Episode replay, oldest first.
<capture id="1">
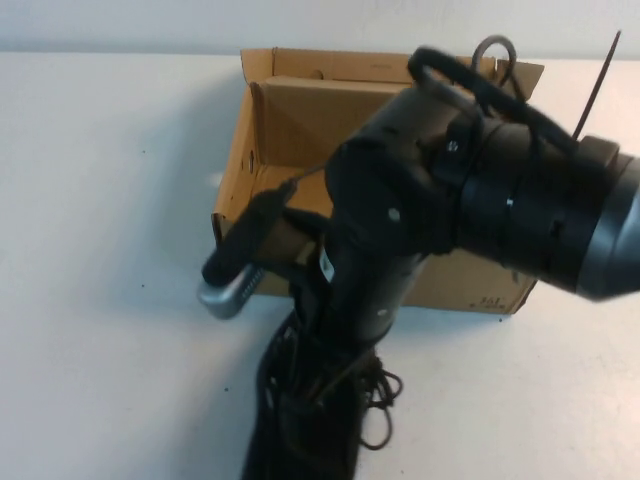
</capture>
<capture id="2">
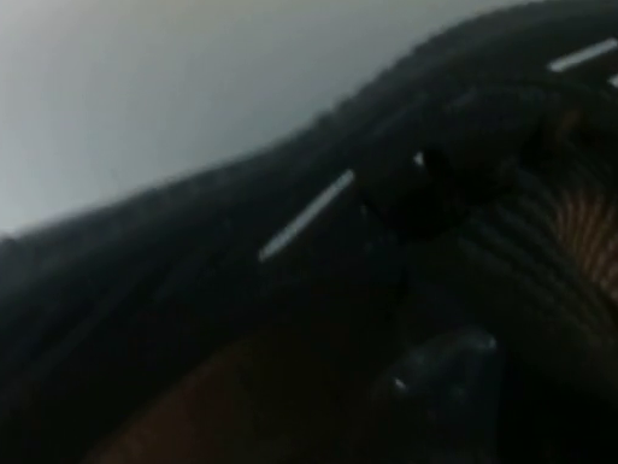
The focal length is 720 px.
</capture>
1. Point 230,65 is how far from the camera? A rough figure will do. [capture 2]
24 centimetres
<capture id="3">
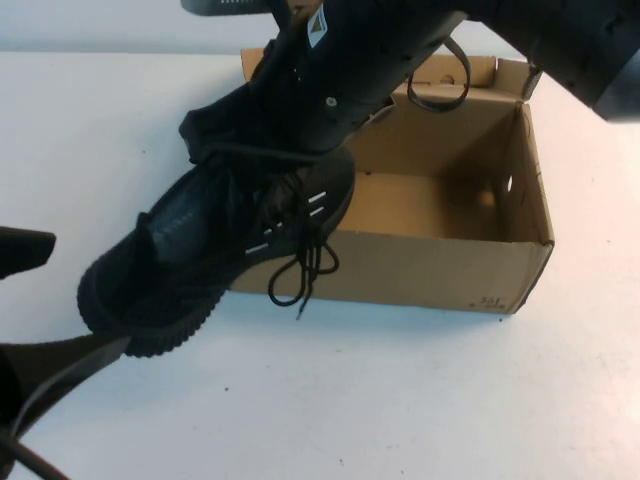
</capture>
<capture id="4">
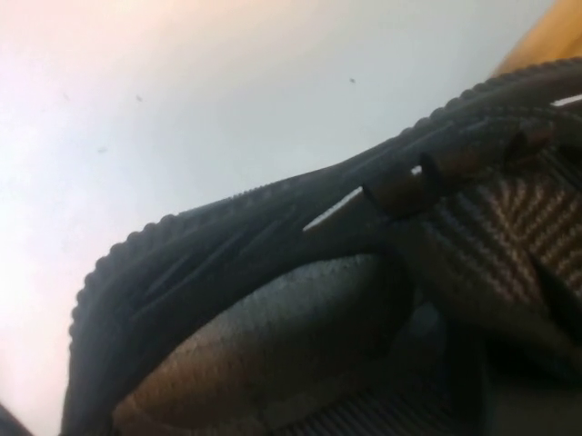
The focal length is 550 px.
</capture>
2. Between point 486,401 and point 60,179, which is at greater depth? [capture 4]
point 60,179
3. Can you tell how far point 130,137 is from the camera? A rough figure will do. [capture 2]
24 centimetres
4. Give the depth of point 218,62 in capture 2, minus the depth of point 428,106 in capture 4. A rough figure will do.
-14 centimetres
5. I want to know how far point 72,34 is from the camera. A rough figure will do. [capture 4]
43 centimetres
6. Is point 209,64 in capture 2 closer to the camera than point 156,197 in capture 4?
yes
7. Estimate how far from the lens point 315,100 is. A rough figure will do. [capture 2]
24 centimetres
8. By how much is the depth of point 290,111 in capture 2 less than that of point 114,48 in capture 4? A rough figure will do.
18 centimetres
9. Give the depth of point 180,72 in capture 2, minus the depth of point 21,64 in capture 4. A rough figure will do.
-21 centimetres
